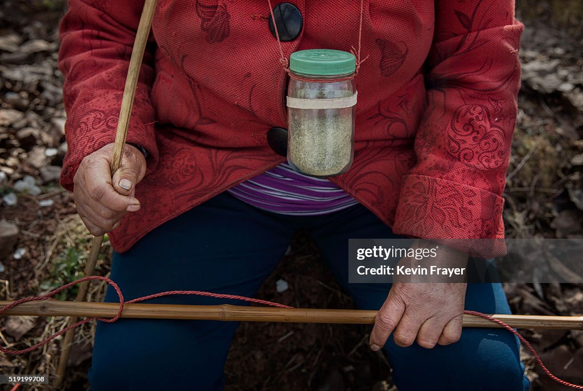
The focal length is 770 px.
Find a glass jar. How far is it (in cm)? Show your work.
Pixel: (320, 112)
Edge pixels: (319, 177), (323, 49)
Size in pixels = √((323 − 319)² + (177 − 49)²) = 128 px
True size ≈ 13.7 cm
Distance = focal length × true size / size in pixels = 770 × 13.7 / 128 = 82.4 cm
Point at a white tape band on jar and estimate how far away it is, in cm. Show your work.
Pixel: (321, 103)
Edge pixels: (287, 103), (356, 102)
Size in pixels = √((356 − 287)² + (103 − 102)²) = 69 px
True size ≈ 7.2 cm
Distance = focal length × true size / size in pixels = 770 × 7.2 / 69 = 80.3 cm
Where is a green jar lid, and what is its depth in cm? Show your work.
Pixel: (322, 62)
Edge pixels: (290, 62), (356, 63)
Size in pixels = √((356 − 290)² + (63 − 62)²) = 66 px
True size ≈ 6.8 cm
Distance = focal length × true size / size in pixels = 770 × 6.8 / 66 = 79.3 cm
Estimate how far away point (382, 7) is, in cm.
87.5
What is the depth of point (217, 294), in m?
0.983
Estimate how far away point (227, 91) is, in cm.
91.2
